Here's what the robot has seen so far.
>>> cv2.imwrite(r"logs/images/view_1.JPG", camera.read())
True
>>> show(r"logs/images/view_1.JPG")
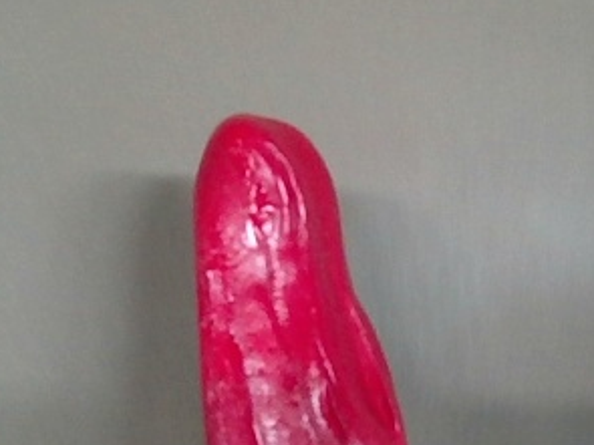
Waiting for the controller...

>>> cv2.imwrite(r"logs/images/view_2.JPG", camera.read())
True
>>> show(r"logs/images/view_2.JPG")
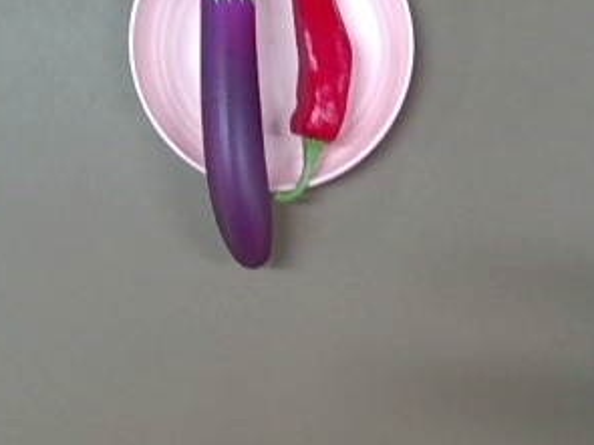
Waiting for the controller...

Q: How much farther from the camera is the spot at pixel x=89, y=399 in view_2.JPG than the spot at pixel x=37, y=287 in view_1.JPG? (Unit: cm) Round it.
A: 43 centimeters.
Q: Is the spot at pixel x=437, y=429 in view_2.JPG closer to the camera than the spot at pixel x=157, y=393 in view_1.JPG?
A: No.
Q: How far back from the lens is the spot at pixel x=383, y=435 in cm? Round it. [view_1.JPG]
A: 13 centimeters.
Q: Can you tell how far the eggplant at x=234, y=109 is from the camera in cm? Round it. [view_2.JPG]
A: 53 centimeters.
